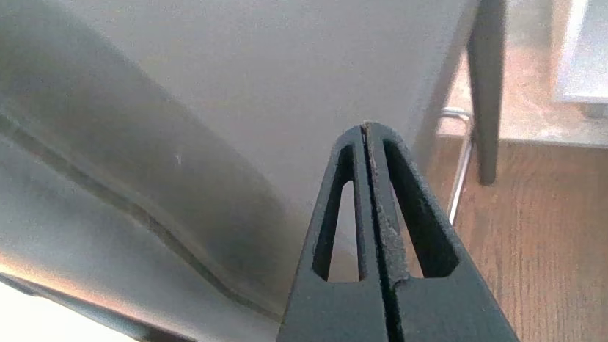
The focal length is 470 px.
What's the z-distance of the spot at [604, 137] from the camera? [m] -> About 0.754 metres
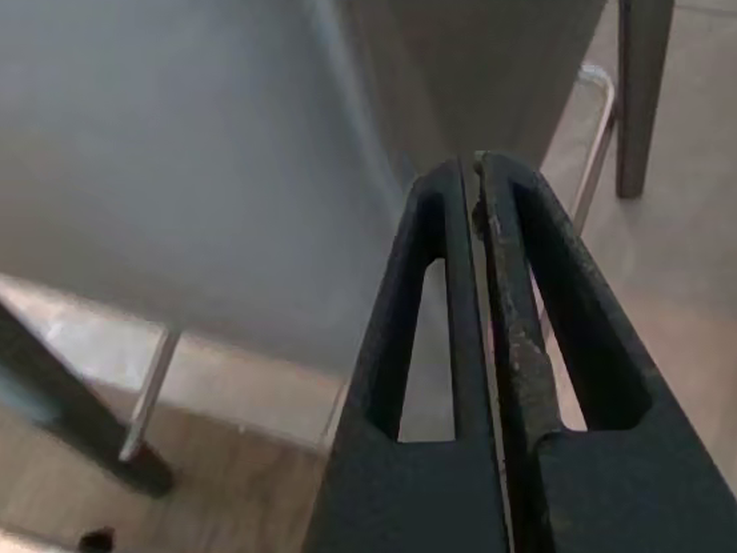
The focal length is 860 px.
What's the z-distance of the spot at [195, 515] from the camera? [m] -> About 0.815 metres
